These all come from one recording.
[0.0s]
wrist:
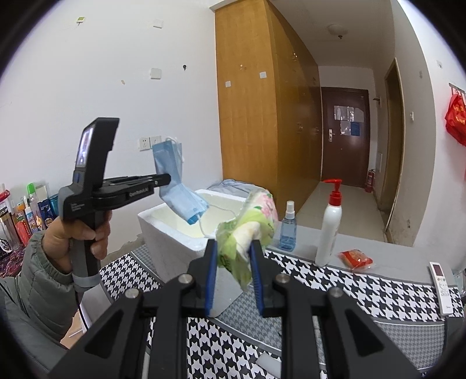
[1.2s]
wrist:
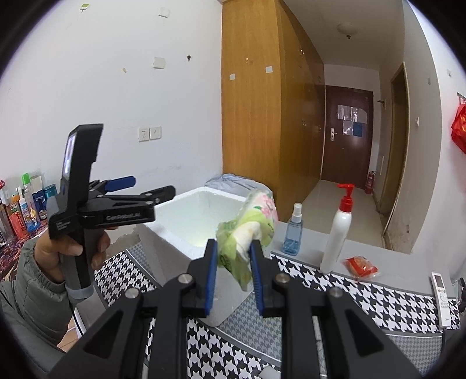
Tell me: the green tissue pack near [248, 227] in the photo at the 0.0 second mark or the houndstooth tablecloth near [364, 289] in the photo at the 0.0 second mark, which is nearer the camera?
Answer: The green tissue pack.
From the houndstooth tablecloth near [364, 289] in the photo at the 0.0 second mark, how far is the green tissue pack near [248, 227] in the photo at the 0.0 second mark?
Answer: Roughly 34.7 centimeters.
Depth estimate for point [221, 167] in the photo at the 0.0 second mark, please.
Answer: Roughly 176.8 centimeters.
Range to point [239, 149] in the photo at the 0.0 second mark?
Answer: Roughly 159.4 centimeters.
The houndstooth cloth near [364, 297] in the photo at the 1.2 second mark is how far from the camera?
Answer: Roughly 24.9 centimeters.
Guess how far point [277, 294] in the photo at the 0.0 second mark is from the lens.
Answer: Roughly 6.8 centimeters.
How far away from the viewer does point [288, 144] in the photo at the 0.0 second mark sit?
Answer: Roughly 159.0 centimeters.
